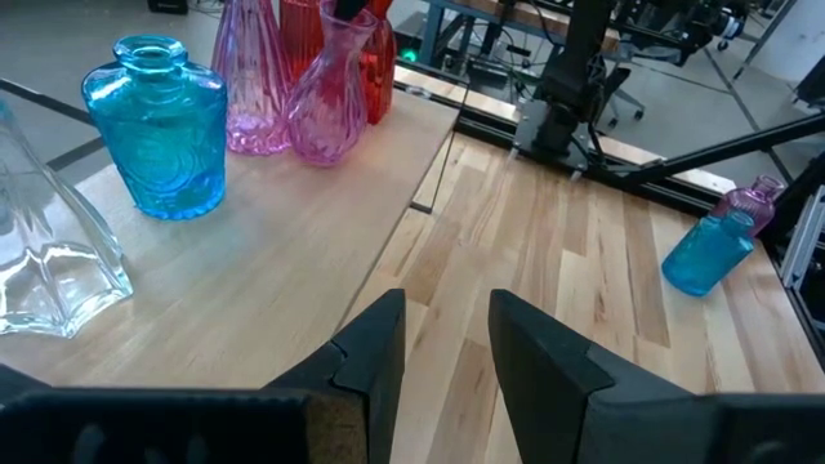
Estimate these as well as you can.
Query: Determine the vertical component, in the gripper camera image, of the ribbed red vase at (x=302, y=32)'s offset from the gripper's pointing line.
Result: Shift 3.9 inches up to line up.
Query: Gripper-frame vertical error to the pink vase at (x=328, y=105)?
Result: The gripper should go 1.6 inches up.
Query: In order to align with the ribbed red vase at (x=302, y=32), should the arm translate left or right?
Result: Easy: left.
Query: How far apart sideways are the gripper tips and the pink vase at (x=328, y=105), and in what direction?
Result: About 2.8 inches to the left, I think.
